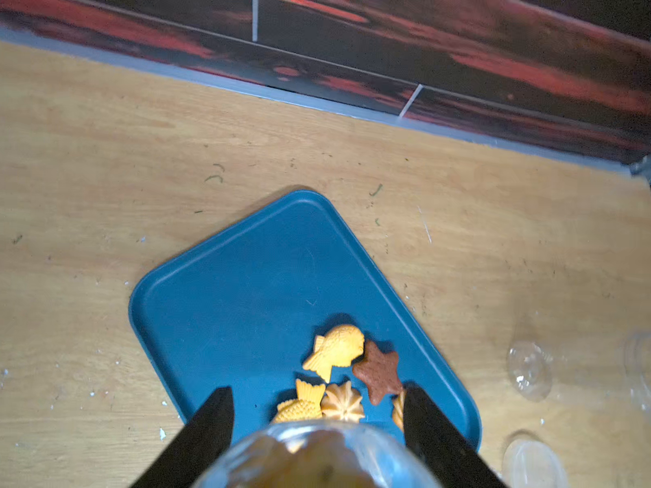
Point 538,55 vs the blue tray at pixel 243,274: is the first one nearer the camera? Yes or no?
No.
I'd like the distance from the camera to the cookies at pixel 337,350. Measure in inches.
10.0 in.
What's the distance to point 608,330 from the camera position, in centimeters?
38.3 cm.
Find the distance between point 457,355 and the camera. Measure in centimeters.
30.8 cm.
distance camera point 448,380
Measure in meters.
0.290 m.
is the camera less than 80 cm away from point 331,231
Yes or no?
Yes.
